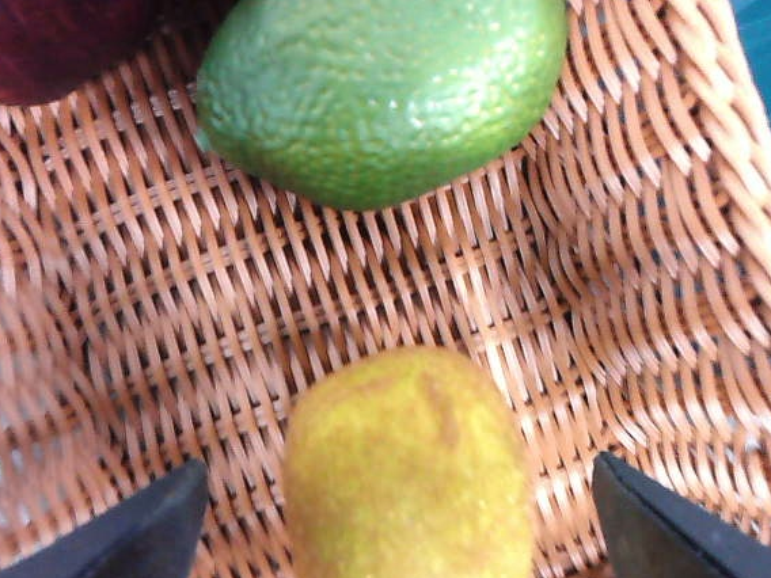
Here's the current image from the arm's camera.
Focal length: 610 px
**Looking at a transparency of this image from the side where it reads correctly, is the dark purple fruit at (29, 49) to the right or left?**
left

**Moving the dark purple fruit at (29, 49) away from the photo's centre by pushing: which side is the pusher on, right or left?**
right

